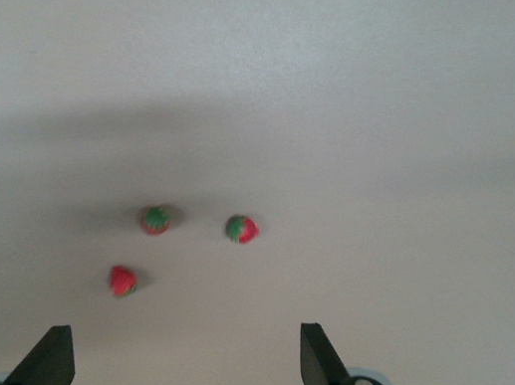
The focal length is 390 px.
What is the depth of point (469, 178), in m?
0.442
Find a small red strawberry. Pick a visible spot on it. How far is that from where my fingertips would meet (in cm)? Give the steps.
Where the fingertips would meet: pixel (187, 330), depth ≈ 16.4 cm
Small red strawberry: pixel (123, 279), depth ≈ 44.8 cm
Forward = object depth - fingertip depth = 44.8 - 16.4 = 28.4 cm
Right of the fingertips ≈ -9.3 cm
Down from the fingertips ≈ 4.3 cm
Total distance = sqrt(forward^2 + right^2 + down^2) = sqrt(28.4^2 + (-9.3)^2 + 4.3^2) = 30.2 cm
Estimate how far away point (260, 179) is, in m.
0.437
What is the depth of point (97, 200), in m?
0.439
